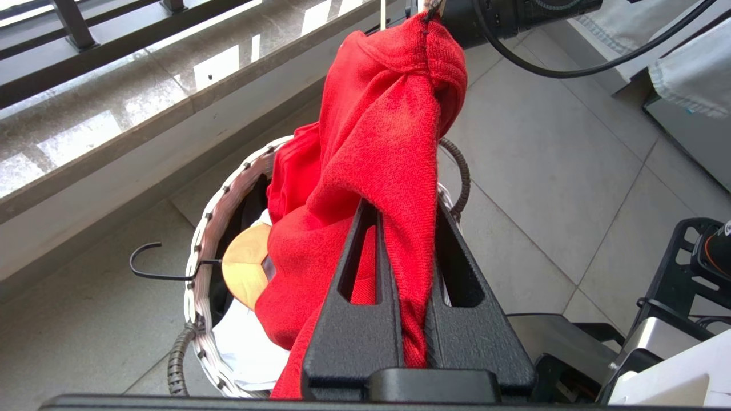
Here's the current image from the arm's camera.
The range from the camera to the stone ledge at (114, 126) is 19.6 inches.
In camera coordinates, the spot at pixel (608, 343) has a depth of 28.4 inches.
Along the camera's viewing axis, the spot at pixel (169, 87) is 21.4 inches out.
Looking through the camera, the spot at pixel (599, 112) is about 51.6 inches away.
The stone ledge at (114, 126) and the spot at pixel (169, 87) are 3.8 inches apart.
